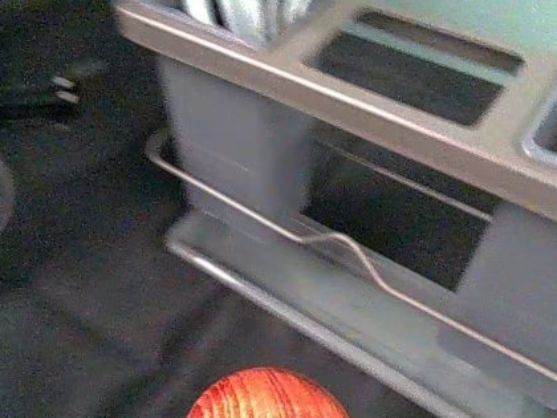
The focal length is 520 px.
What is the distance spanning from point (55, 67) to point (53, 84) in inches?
7.65

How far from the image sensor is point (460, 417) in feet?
0.843

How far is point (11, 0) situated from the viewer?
1.014 ft

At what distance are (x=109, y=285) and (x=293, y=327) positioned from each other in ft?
0.379

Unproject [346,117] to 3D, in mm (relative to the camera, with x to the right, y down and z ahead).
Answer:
(22, -30, 176)

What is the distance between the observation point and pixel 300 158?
0.860ft

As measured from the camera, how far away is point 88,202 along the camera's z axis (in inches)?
13.93

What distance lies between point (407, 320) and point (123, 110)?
10.63 inches

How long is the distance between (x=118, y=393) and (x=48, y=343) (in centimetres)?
5.4

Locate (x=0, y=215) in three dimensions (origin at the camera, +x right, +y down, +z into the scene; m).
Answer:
(-0.191, 0.004, 0.344)

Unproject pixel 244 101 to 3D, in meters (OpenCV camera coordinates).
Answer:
(-0.014, -0.043, 0.214)

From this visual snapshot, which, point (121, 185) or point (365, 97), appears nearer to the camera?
point (365, 97)

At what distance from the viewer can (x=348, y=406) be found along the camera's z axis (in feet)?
0.892

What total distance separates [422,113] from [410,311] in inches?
6.38

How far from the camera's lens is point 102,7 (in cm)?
51.9

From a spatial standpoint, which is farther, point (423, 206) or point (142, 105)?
point (142, 105)

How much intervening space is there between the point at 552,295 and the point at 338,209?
183 mm

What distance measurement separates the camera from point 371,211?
0.358 m

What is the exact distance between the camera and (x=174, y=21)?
0.202m

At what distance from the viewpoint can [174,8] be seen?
0.745 feet

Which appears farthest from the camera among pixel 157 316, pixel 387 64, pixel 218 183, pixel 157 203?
pixel 387 64

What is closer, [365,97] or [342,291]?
[365,97]

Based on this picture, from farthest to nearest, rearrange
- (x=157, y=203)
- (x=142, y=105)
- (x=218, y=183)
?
(x=142, y=105)
(x=157, y=203)
(x=218, y=183)
